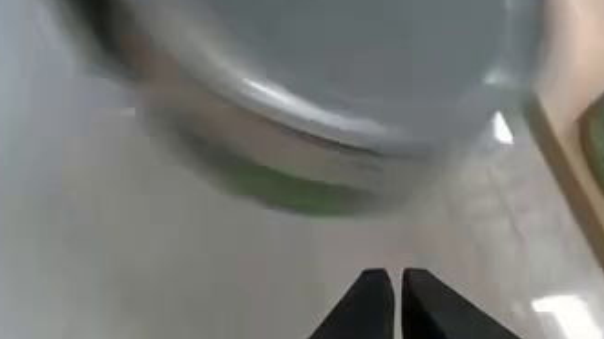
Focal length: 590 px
[request] distance from camera to the spot at [42, 166] (millimetres)? Digits only.
[reply] 332
[request] Work out how far the spot at [309, 274] is from the camera's viewpoint. Answer in millimetres. Digits only.
[reply] 354
[request] Measure the spot at [42, 166] to the spot at [166, 254], straight line. Answer in millimetres. Digits only.
[reply] 81
[request] So how far is the spot at [90, 330] from the spot at [249, 274] (millimetres)? Digits only.
[reply] 88
[request] Camera-to-spot at [90, 330] range (millimetres)? Digits only.
[reply] 296
